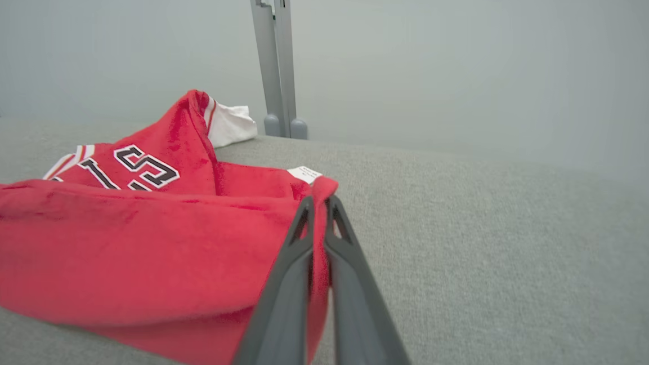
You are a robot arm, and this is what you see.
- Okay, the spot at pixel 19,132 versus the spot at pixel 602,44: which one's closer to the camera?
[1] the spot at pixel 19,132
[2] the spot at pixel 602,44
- 1
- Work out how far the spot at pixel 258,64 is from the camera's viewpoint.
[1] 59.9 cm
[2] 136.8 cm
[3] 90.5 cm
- 1
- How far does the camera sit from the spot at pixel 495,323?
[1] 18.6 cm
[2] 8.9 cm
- 1
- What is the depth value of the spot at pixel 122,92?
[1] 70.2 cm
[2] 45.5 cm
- 1
